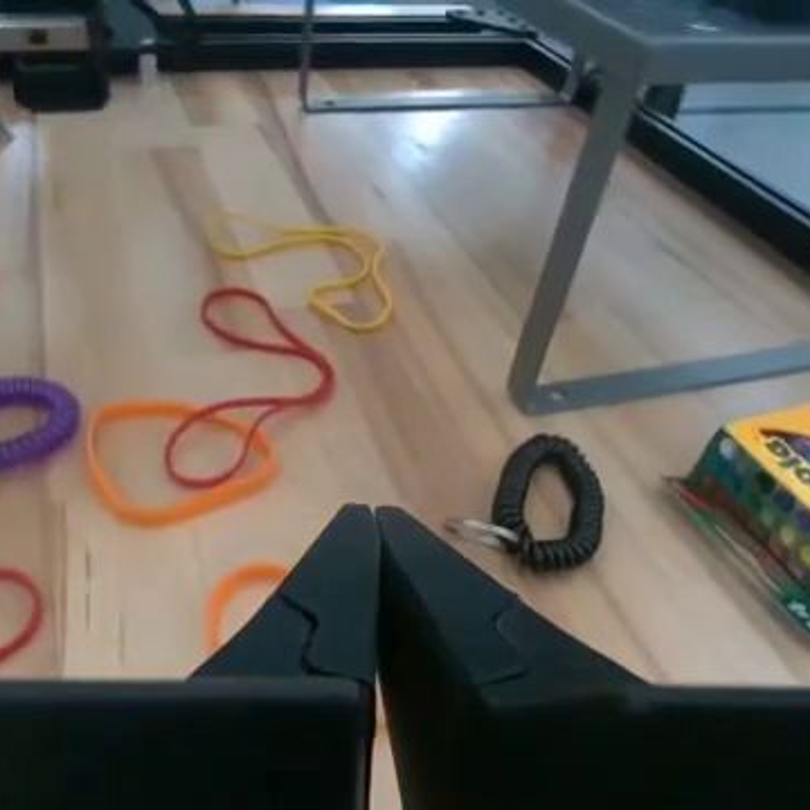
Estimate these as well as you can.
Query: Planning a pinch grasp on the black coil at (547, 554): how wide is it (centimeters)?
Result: roughly 3.7 centimeters
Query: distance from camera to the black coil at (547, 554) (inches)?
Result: roughly 8.7 inches
